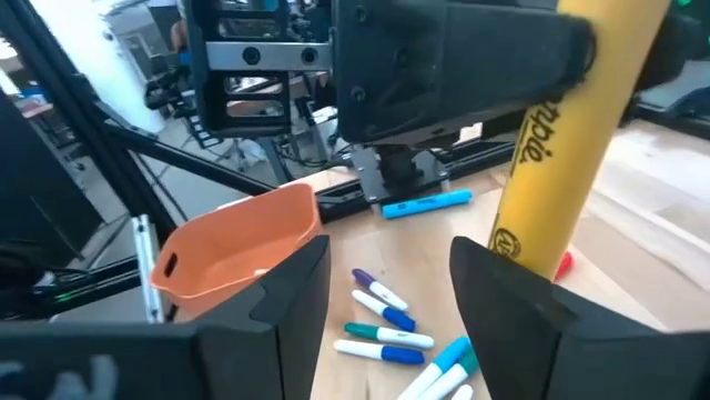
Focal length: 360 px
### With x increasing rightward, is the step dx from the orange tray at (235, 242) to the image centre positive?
yes

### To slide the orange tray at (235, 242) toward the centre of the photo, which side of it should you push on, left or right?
left

